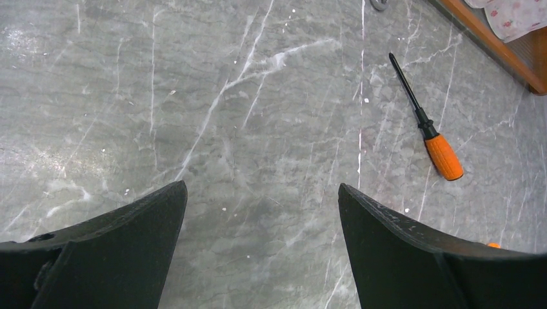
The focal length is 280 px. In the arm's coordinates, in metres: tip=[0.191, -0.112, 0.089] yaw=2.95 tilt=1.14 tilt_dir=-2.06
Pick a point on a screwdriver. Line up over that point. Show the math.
Screwdriver: at (439, 149)
Spot straight below the gripper: (209, 193)
Error right in the image ≈ 0.296 m
Error up in the image ≈ 0.062 m
Image right, in the arm's axes = (cos(yaw), sin(yaw)) = (cos(2.95), sin(2.95)) = (-0.982, 0.190)
Image up, in the arm's axes = (-sin(yaw), cos(yaw)) = (-0.190, -0.982)
Move = error right · image right + error up · image up = 0.296 · (-0.982, 0.190) + 0.062 · (-0.190, -0.982) = (-0.302, -0.005) m
Target = tip + move = (0.191, -0.112) + (-0.302, -0.005) = (-0.111, -0.117) m
Length of the move = √((-0.302)² + (-0.005)²) = 0.302 m
Lined up before the move (within 0.02 m)? 0.302 ≥ 0.02, so no
